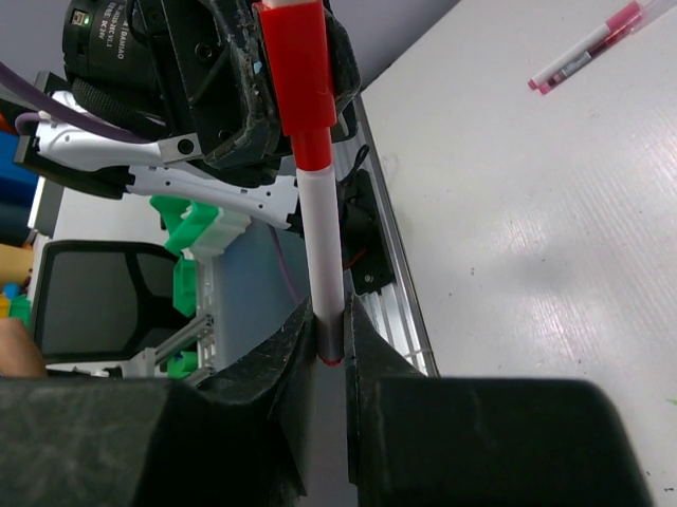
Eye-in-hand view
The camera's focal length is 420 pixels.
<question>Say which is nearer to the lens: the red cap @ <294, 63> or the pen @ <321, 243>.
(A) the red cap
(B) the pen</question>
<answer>A</answer>
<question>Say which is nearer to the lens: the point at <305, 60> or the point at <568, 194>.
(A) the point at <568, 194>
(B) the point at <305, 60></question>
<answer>B</answer>
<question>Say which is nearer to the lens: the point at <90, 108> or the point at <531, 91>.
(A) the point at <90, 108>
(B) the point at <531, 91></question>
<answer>A</answer>
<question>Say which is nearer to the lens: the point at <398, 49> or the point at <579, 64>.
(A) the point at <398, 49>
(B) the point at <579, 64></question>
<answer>B</answer>
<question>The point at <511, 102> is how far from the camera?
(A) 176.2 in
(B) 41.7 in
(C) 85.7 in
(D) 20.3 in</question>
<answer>D</answer>
